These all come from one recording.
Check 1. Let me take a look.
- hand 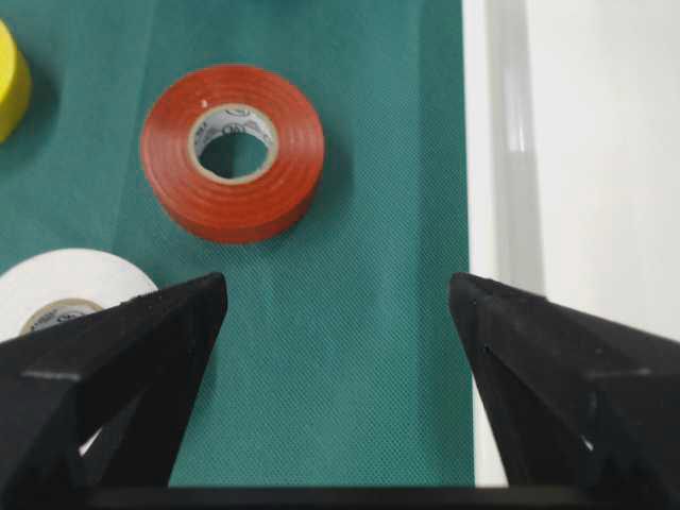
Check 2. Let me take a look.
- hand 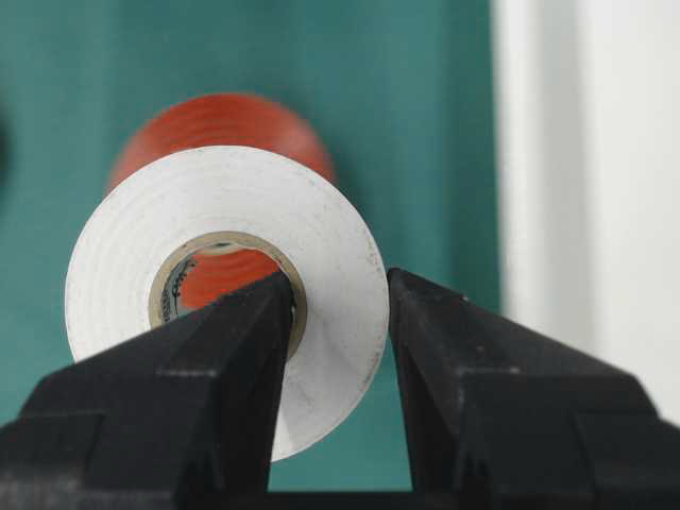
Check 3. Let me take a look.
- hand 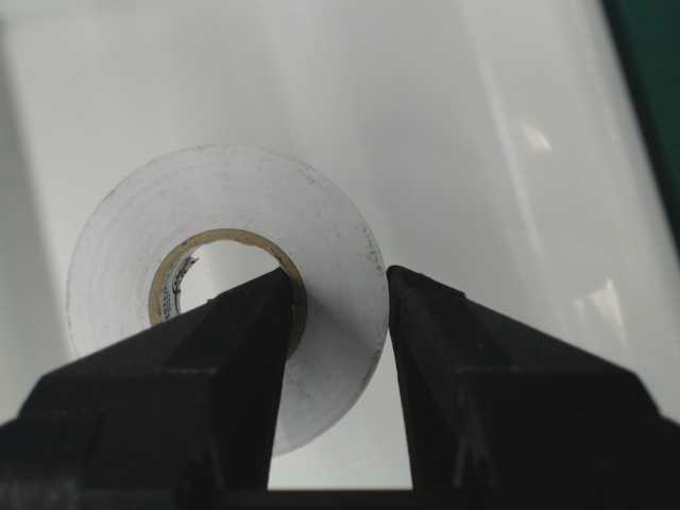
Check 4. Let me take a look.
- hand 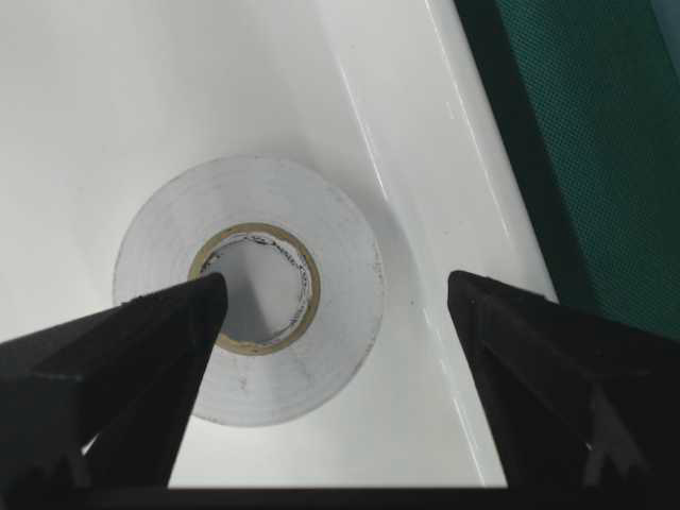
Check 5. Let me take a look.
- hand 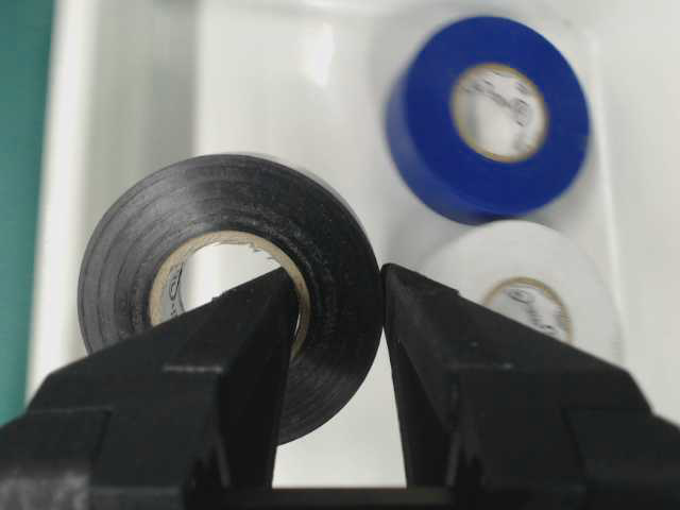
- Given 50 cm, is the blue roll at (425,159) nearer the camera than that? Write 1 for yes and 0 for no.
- 1
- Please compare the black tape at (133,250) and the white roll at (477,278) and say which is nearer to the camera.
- The black tape
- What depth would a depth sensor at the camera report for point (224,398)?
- 8.8 cm
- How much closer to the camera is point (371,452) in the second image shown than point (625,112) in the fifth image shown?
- 3.7 cm
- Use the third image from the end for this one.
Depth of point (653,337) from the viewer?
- 24.4 cm
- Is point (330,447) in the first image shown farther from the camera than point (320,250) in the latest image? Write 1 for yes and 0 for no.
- 1
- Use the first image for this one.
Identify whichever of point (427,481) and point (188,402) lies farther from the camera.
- Point (427,481)
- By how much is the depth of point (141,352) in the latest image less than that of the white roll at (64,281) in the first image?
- 15.9 cm
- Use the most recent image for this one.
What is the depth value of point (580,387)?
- 8.4 cm
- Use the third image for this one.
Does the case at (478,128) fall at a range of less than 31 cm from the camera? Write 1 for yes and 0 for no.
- 1
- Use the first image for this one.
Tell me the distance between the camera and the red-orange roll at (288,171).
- 27.6 cm
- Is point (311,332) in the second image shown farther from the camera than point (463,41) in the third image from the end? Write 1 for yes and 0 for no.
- 0
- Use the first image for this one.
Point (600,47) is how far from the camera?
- 32.9 cm
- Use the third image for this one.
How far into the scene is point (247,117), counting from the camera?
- 23.7 cm
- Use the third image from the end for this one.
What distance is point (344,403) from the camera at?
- 15.7 cm
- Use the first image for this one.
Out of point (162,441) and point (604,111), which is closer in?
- Point (162,441)
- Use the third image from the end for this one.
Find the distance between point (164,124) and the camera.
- 23.4 cm
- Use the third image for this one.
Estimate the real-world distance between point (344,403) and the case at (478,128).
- 13.0 cm
